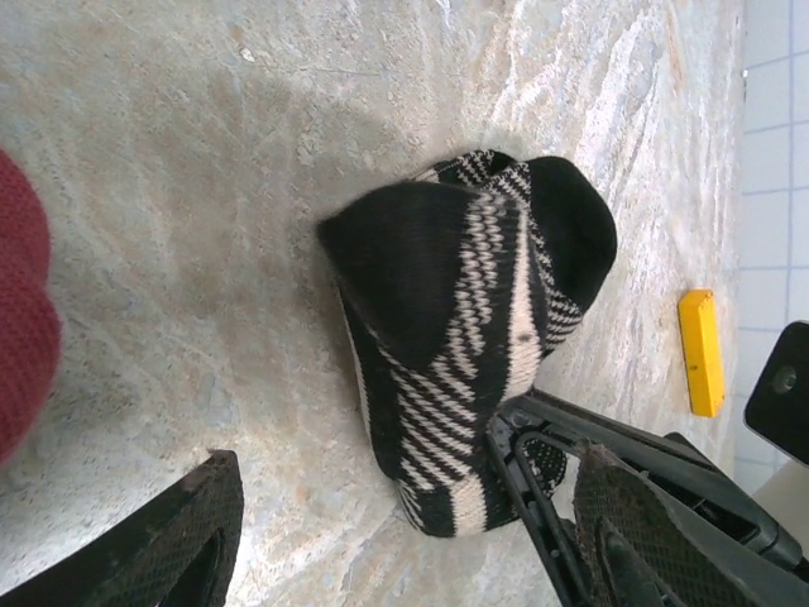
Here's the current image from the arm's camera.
Input: To touch the yellow block @ (698, 310) and then the knit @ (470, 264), should the gripper travel to the left or right?
Output: Left
Input: Which way, left or right in the camera's view, would the knit move if kicked on the side turned toward the yellow block @ (698, 310)?
Output: Left
Input: Suppose you list the objects from nearest to farthest relative to the camera. Is the knit listed earlier than the yellow block @ (698, 310)?
Output: Yes
Input: Imagine walking toward the camera from a point far beyond both objects along its line of sight. Which would you reach second, the knit or the yellow block @ (698, 310)?
Output: The knit
